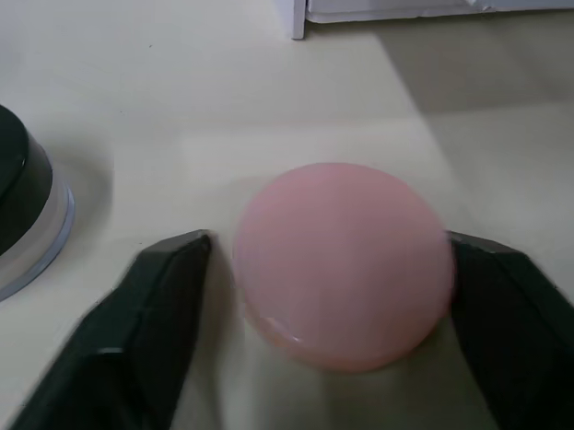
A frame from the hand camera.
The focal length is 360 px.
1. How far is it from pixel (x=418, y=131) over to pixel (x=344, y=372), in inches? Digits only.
3.8
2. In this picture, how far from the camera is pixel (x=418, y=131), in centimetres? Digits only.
14.0
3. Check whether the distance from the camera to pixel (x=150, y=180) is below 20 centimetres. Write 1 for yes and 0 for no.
1
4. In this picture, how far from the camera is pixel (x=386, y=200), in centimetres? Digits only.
9.4
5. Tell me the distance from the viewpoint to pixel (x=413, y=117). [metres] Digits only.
0.145
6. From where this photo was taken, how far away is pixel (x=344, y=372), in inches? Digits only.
3.3
